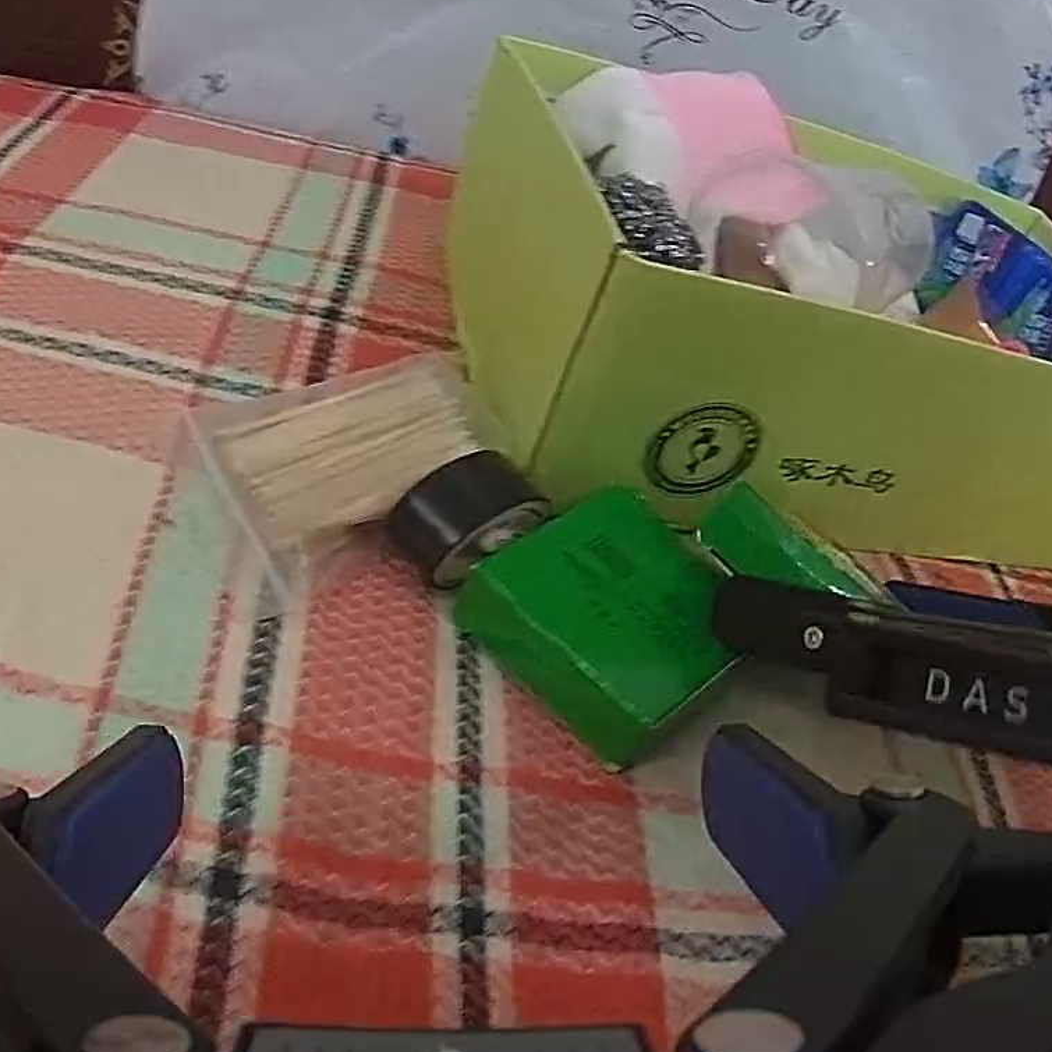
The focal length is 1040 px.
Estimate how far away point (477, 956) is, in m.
0.19
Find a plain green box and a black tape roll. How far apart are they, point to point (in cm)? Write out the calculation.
Plain green box: pixel (622, 371), depth: about 26.1 cm
Black tape roll: pixel (474, 503), depth: about 25.3 cm
Offset across the image: about 5.1 cm
Depth offset = 26.1 - 25.3 = 0.8 cm
Straight-line distance = sqrt(offset across the image^2 + depth offset^2) = sqrt(5.1^2 + 0.8^2) = 5.2 cm
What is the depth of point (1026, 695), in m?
0.17
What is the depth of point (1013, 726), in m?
0.17
